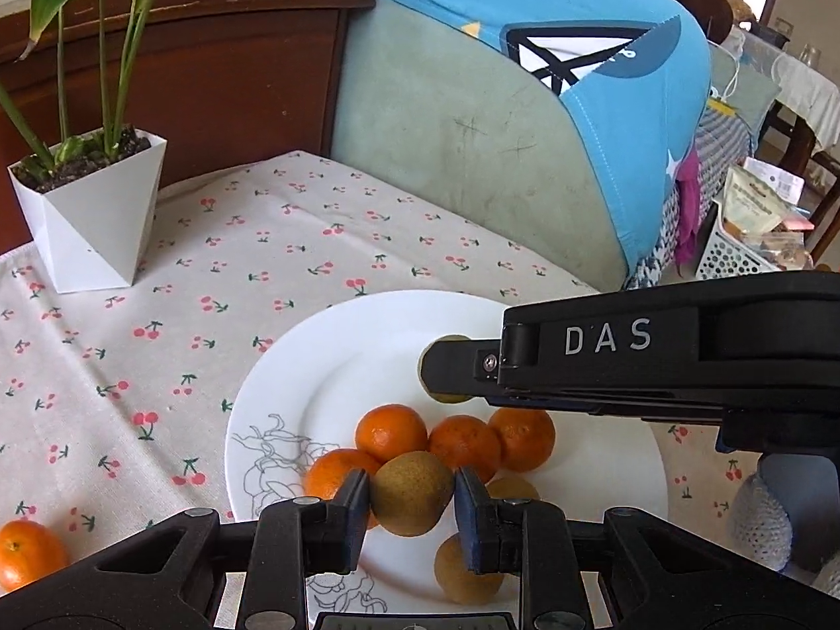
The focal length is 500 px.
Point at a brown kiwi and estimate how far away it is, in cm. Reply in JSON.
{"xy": [413, 492], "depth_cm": 14.4}
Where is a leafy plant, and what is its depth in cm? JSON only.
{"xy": [87, 211], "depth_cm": 21.8}
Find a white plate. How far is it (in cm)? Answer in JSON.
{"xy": [342, 353], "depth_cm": 24.7}
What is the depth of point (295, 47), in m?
0.359
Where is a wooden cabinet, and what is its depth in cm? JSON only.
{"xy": [216, 75], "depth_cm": 31.9}
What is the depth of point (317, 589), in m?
0.159
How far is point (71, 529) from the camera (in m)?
0.160
